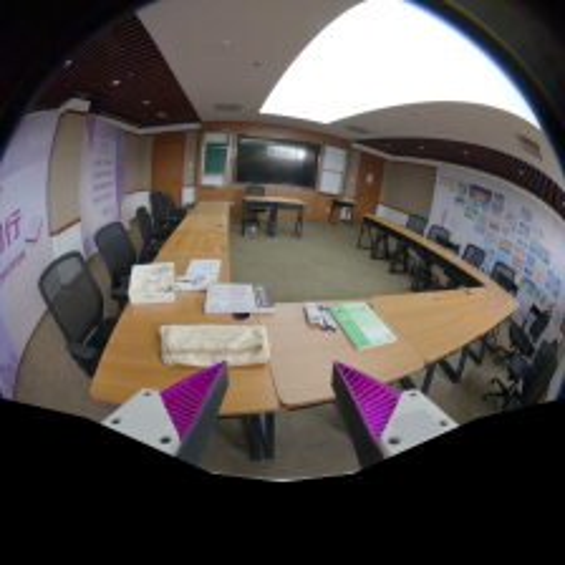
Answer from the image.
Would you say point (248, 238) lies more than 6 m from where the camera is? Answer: nope
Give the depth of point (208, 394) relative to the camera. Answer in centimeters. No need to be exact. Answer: 10 cm
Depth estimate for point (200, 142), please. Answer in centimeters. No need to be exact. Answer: 458 cm
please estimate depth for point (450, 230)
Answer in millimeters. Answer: 4194 mm
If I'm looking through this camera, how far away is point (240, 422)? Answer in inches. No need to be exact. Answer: 44 in
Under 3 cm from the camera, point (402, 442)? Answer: nope
